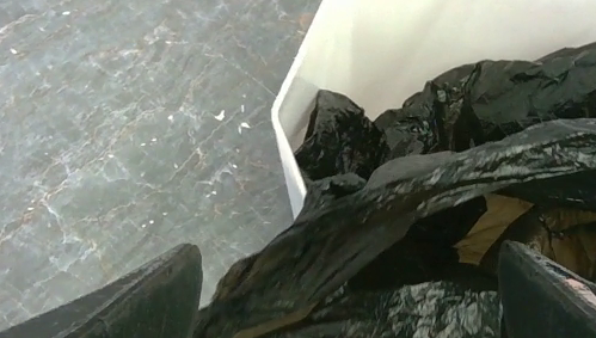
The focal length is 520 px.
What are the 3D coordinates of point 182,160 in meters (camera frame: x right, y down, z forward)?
(-0.106, -0.007, 0.495)

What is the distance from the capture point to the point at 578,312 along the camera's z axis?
0.088m

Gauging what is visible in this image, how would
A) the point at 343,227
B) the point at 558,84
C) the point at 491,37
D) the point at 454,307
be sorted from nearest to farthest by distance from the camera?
the point at 343,227 < the point at 454,307 < the point at 558,84 < the point at 491,37

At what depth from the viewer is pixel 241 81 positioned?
0.521 meters

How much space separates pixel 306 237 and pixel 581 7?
207mm

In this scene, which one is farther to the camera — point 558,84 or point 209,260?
point 209,260

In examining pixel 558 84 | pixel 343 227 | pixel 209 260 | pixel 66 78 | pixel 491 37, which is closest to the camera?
pixel 343 227

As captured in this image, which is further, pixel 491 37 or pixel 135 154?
pixel 135 154

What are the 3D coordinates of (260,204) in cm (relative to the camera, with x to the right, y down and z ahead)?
(-3.3, 3.4, 48.9)

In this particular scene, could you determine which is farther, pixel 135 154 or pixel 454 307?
pixel 135 154

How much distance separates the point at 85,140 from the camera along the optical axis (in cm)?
49.4

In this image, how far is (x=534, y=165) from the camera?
15.5cm

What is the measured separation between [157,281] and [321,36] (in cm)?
15.7

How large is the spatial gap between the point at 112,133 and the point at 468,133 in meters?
0.336

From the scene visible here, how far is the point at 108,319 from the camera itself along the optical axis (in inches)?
3.75

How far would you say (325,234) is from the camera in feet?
0.548

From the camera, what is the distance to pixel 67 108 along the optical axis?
50.1cm

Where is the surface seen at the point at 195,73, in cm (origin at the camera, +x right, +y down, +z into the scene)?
(-9.8, -9.2, 51.9)

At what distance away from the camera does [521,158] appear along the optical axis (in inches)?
6.06

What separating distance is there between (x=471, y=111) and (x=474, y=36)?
2.19 inches

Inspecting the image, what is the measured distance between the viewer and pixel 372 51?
319mm

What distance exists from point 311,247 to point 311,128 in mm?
99

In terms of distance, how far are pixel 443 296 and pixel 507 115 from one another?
0.415 ft
